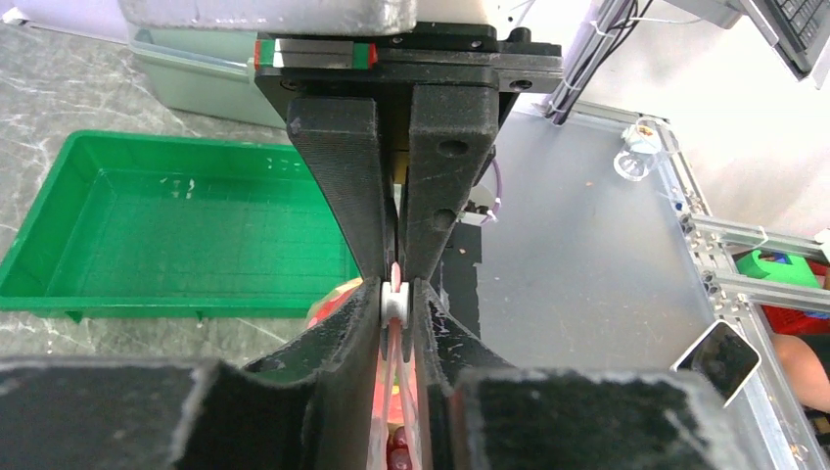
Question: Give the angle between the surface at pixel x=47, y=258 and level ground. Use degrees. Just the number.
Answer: 84

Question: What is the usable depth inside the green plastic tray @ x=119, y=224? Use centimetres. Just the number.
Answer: 6.2

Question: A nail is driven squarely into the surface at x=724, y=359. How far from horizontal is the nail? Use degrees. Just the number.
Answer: 90

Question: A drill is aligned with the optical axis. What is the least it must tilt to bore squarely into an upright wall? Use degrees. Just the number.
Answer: 54

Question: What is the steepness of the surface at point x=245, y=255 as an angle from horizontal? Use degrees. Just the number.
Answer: 0

